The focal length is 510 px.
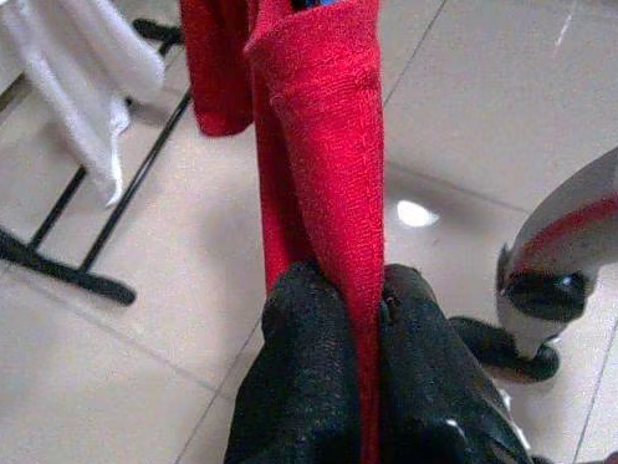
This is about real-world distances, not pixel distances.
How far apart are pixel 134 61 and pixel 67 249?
0.39 meters

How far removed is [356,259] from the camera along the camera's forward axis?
3.04 inches

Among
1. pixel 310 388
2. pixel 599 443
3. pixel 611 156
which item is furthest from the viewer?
pixel 599 443

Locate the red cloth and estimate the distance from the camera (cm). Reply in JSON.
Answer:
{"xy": [323, 125], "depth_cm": 7.4}

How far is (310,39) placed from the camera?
0.07 metres

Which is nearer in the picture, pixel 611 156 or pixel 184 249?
pixel 611 156

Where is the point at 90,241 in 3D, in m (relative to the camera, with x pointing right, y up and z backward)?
(-0.435, -0.020, -1.000)

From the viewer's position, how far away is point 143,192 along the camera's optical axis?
1037 mm

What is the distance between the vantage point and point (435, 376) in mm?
63

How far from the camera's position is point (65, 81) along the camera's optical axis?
2.661 ft

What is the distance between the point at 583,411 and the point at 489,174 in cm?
44.2

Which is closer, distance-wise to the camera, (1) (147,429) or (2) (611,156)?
(2) (611,156)

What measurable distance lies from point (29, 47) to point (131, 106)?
1.505 ft

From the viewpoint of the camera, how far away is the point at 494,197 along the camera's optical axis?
0.94 meters

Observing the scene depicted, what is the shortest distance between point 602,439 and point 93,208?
99.6 cm

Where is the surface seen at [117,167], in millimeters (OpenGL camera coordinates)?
(-383, 129, -1010)

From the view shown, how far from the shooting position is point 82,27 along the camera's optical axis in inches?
31.71

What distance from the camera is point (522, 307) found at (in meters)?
0.55
